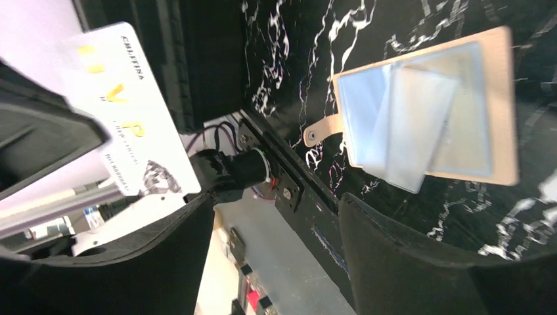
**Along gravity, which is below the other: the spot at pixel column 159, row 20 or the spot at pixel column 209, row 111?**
The spot at pixel column 209, row 111.

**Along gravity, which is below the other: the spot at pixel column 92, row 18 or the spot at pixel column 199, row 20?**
The spot at pixel column 199, row 20.

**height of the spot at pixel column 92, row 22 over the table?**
Approximately 199 mm.

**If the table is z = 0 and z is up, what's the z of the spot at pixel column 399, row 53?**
Approximately 0 mm.

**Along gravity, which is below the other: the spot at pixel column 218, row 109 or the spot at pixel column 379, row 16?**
The spot at pixel column 379, row 16.

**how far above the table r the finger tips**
Approximately 160 mm.

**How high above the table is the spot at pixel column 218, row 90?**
Approximately 49 mm.

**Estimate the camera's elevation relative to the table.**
Approximately 223 mm.

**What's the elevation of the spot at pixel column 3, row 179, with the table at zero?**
Approximately 280 mm.

